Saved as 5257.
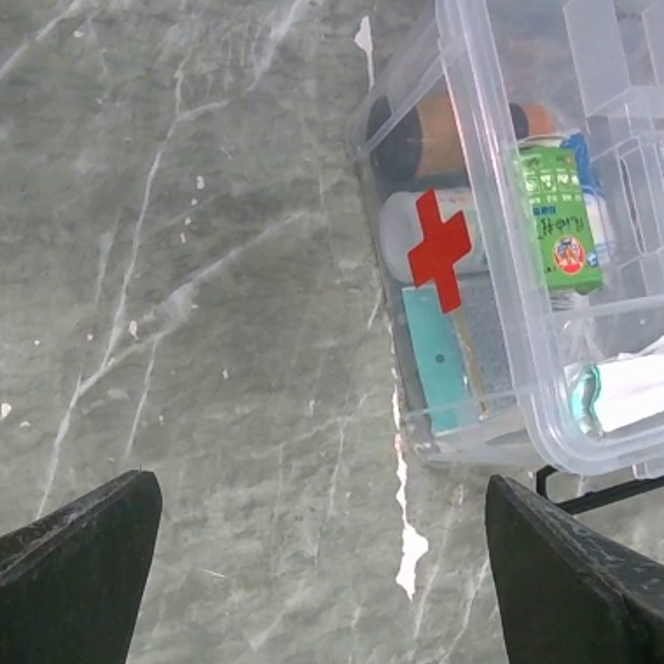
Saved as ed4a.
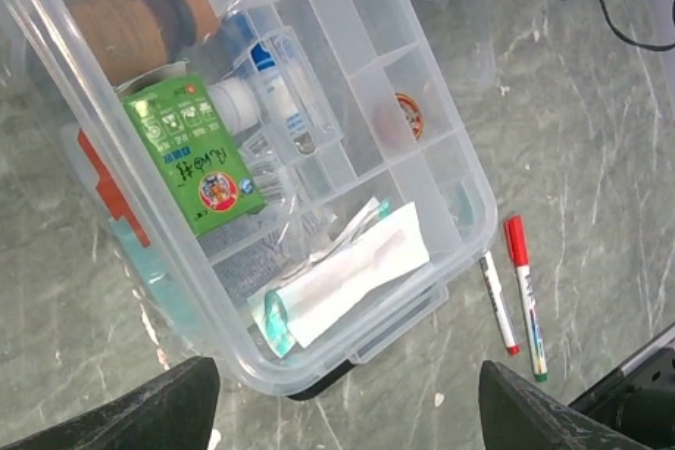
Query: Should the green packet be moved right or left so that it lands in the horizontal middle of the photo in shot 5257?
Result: Left
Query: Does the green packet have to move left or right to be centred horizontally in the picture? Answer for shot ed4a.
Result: Right
